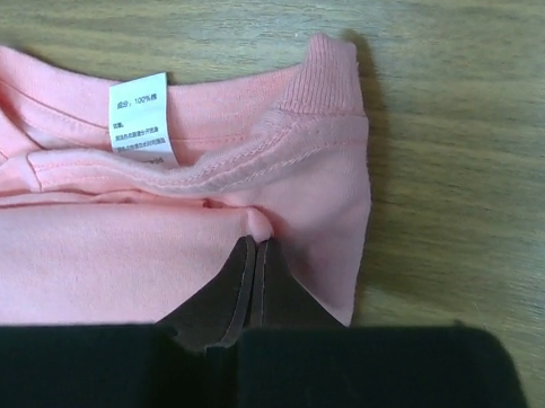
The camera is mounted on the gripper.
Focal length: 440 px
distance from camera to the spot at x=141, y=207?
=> 15.9 cm
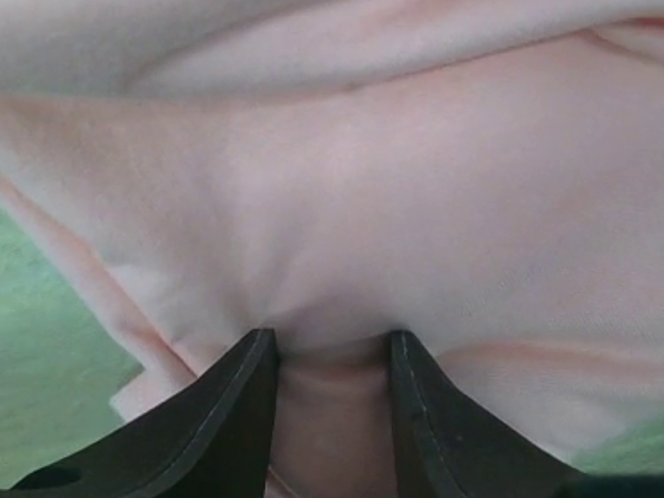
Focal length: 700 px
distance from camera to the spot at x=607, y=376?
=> 14.8 cm
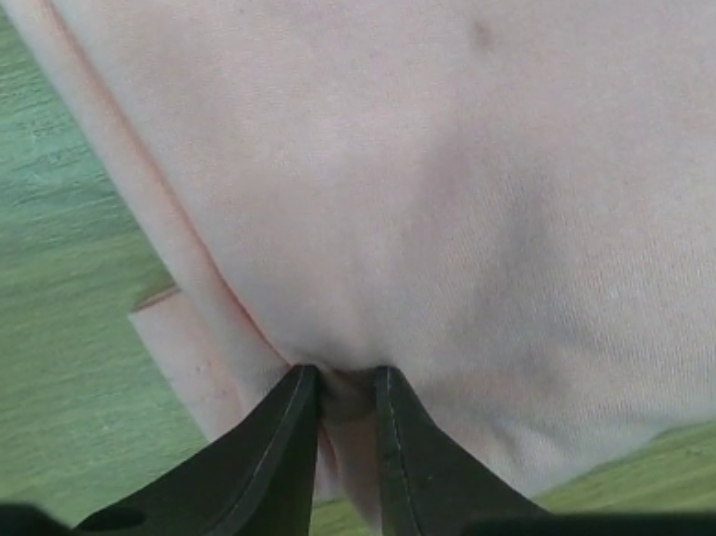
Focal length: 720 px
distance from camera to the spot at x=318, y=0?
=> 14.0 cm
